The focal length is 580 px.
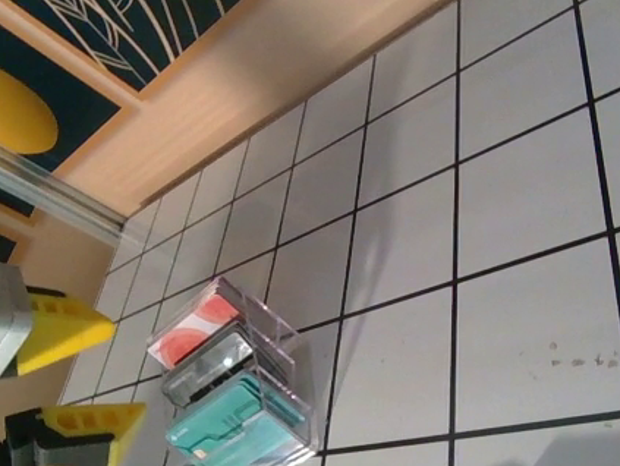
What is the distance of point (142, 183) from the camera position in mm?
900

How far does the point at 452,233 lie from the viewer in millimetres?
387

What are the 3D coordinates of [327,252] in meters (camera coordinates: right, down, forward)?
(0.015, 0.017, 0.483)

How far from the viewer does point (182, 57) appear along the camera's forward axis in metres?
0.697

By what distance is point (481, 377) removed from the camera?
1.027ft

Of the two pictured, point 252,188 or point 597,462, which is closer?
point 597,462

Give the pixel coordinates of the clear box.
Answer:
(236, 397)

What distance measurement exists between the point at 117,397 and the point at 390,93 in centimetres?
43.2

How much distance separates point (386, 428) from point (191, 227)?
43.9cm

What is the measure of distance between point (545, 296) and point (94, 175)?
2.476 feet

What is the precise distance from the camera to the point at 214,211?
0.694 metres

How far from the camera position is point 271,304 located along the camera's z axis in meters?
0.507

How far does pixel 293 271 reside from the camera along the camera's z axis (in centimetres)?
50.6

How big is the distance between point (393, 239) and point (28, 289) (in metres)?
0.244

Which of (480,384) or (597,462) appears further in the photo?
(480,384)

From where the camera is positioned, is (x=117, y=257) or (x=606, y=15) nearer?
(x=606, y=15)

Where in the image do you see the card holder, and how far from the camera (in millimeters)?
(238,427), 391 millimeters

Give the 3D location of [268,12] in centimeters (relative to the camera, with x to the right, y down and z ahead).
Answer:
(-4.1, -22.8, 62.7)

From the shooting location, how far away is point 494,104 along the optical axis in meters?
0.422
